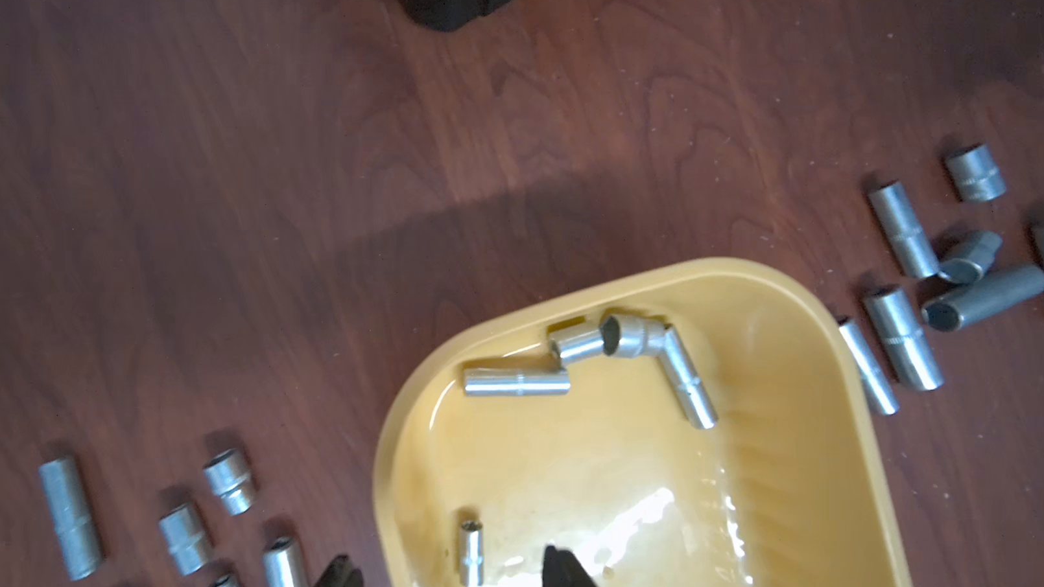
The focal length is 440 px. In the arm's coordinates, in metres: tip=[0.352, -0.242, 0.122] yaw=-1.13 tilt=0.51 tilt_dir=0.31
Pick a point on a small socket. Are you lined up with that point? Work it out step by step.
Small socket: at (471, 552)
Where the gripper would land: (443, 440)
Gap right in the image ≈ 0.012 m
Gap up in the image ≈ -0.044 m
Image right, in the arm's axes = (cos(yaw), sin(yaw)) = (cos(-1.13), sin(-1.13)) = (0.427, -0.904)
Image up, in the arm's axes = (-sin(yaw), cos(yaw)) = (0.904, 0.427)
Move = gap right × image right + gap up × image up = 0.012 × (0.427, -0.904) + (-0.044) × (0.904, 0.427) = (-0.035, -0.030) m
Target = tip + move = (0.352, -0.242) + (-0.035, -0.030) = (0.317, -0.272) m
Distance to move = √((-0.035)² + (-0.030)²) = 0.046 m
Lined up (within 0.02 m)? 0.046 ≥ 0.02, so no
